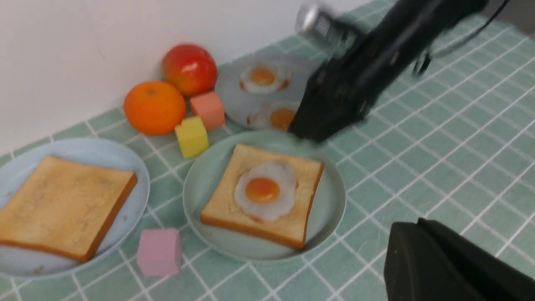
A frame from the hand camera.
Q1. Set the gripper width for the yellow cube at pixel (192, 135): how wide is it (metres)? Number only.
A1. 0.036

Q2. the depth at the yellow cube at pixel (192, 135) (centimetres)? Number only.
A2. 47.0

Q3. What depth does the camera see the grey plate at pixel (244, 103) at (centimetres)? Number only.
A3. 56.5

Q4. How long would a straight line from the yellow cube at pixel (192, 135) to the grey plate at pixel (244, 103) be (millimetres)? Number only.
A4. 124

